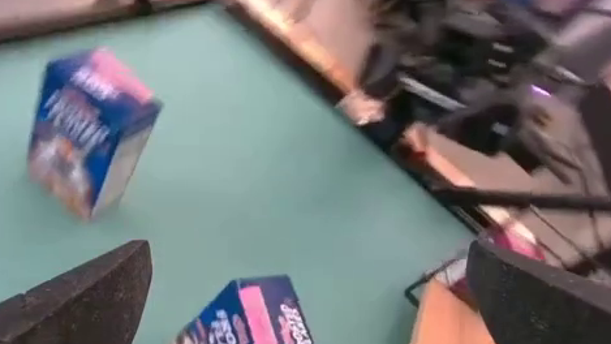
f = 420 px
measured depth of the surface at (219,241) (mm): 419
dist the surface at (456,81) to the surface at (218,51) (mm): 355
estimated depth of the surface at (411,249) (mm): 597
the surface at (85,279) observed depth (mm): 76
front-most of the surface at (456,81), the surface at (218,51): surface at (456,81)
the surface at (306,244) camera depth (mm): 488
